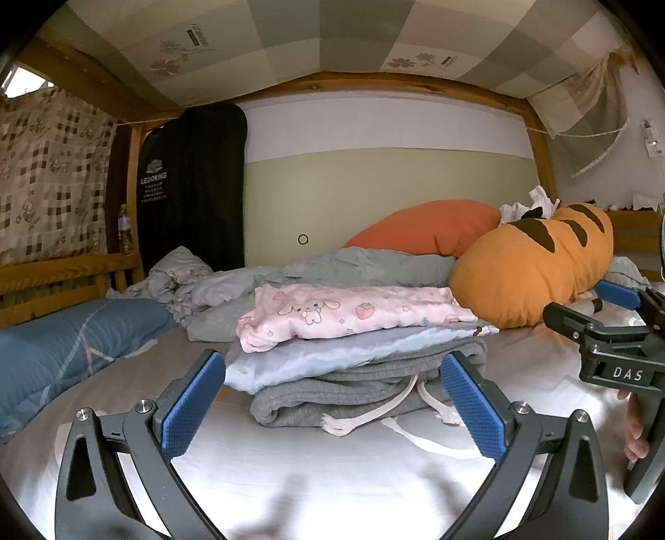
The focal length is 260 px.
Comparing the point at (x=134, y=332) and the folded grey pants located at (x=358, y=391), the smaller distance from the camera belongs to the folded grey pants located at (x=358, y=391).
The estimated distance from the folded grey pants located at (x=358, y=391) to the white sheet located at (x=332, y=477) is 10.1 centimeters.
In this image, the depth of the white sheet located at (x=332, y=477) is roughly 16.1 centimeters.
